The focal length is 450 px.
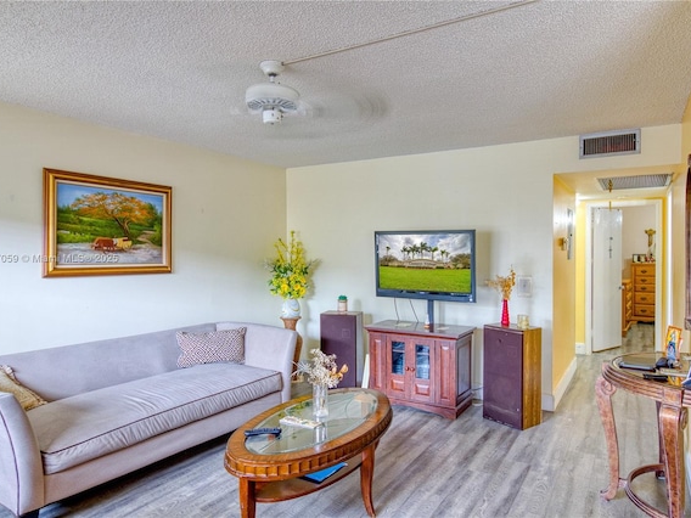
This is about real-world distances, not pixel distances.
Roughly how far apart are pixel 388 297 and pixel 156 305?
217 centimetres

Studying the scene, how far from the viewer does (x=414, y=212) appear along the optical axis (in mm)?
4612

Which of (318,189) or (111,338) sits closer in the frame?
(111,338)

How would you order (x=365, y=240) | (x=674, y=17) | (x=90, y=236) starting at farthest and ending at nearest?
1. (x=365, y=240)
2. (x=90, y=236)
3. (x=674, y=17)

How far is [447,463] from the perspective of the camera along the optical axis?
2995mm

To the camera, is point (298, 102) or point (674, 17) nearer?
point (674, 17)

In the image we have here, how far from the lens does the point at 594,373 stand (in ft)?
16.9

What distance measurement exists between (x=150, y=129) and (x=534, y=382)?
3713mm

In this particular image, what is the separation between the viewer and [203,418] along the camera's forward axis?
3.05 metres

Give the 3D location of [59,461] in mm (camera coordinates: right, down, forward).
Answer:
(-1454, 1028, 2325)

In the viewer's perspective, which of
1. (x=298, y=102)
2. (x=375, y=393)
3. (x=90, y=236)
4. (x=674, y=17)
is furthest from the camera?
(x=90, y=236)

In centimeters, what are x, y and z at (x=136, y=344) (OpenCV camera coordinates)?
(-161, 66, 354)

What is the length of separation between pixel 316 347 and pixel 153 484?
2.62m

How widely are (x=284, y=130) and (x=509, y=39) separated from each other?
190 cm

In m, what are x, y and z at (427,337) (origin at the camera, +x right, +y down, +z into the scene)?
(0.71, 0.68, 3.93)

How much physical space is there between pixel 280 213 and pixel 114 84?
8.99ft

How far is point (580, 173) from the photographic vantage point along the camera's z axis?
3862mm

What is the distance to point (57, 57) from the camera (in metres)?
2.33

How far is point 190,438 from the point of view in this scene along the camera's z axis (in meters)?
2.99

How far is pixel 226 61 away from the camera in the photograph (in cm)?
235

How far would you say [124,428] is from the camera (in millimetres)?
2595

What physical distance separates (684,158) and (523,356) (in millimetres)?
1857
